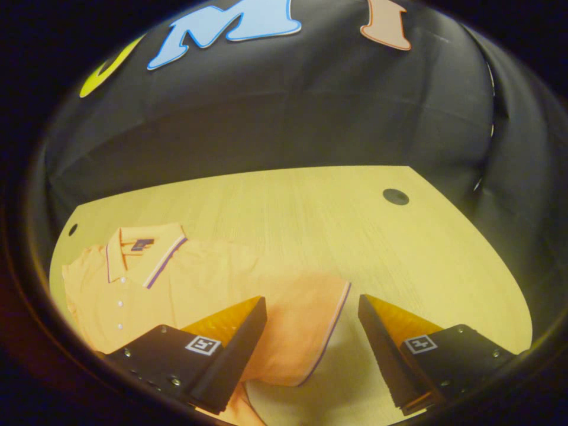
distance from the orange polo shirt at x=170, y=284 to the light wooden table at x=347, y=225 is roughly 25.3cm
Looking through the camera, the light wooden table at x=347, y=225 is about 25.5cm away.
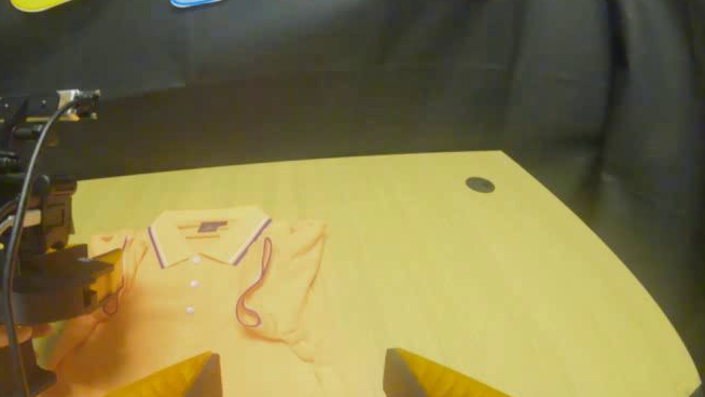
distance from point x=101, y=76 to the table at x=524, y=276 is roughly 79.5cm
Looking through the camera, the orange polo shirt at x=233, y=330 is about 30.8cm away.
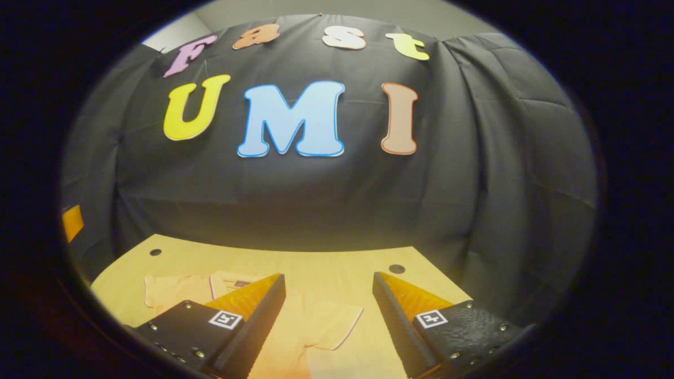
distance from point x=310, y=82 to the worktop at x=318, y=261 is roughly 69.4cm
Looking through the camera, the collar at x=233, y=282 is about 34.3cm away.
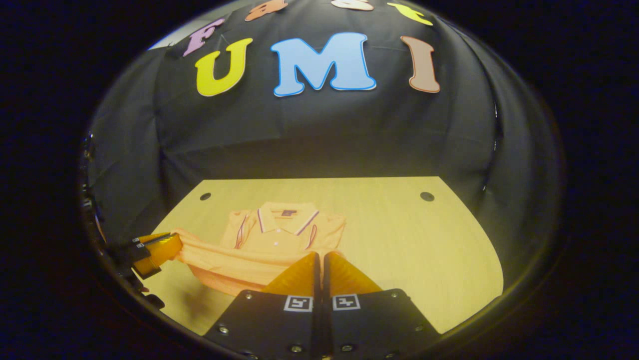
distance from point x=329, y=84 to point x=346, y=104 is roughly 10.5cm
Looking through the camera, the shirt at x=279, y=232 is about 37.3cm away.
